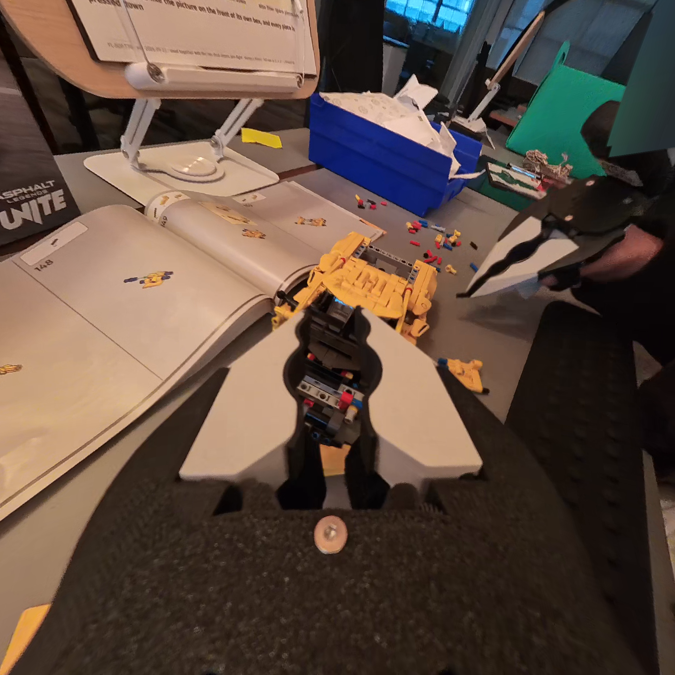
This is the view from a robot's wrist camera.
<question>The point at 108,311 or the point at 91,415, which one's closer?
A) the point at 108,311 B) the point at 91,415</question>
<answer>B)</answer>
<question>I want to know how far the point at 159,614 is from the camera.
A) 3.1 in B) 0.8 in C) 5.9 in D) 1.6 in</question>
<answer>D)</answer>
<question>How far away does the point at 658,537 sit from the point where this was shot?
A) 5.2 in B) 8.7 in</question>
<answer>B)</answer>
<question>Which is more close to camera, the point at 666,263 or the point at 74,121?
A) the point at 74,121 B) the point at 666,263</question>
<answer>B)</answer>
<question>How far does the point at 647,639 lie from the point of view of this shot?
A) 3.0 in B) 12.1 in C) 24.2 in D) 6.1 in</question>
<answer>D)</answer>
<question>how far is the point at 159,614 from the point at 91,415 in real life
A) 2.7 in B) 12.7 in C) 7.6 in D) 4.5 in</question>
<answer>C)</answer>
